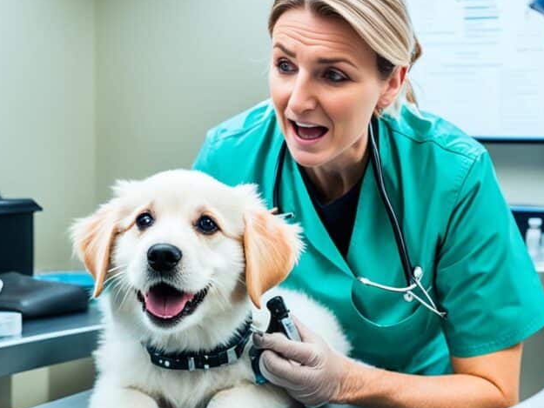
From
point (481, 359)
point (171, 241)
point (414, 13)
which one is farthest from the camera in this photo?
point (414, 13)

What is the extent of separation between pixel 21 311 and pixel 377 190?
97cm

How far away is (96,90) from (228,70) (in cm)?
61

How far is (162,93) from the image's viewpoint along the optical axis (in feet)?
11.4

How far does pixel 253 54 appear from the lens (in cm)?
329

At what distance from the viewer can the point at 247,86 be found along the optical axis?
3.32 m

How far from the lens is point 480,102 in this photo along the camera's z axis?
119 inches

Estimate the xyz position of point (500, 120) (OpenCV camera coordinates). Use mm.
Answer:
(787, -288, 3012)

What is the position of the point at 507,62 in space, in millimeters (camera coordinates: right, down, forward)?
(804, -486, 2988)

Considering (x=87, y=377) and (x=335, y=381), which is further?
(x=87, y=377)

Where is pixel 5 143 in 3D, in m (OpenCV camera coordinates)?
(-0.93, -0.21, 3.06)

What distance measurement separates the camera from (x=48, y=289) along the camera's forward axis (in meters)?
2.19

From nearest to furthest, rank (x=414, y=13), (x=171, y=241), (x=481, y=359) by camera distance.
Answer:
(x=171, y=241) < (x=481, y=359) < (x=414, y=13)

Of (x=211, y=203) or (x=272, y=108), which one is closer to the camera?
(x=211, y=203)

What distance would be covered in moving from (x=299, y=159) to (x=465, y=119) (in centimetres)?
168

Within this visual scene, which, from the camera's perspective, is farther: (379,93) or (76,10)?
(76,10)

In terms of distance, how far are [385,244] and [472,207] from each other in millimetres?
169

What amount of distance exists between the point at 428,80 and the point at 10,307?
1686mm

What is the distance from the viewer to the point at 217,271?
4.07 ft

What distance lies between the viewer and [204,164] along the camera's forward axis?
1786mm

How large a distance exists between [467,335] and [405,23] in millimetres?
557

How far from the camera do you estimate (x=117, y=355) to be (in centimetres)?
132

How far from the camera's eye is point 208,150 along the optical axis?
5.88ft
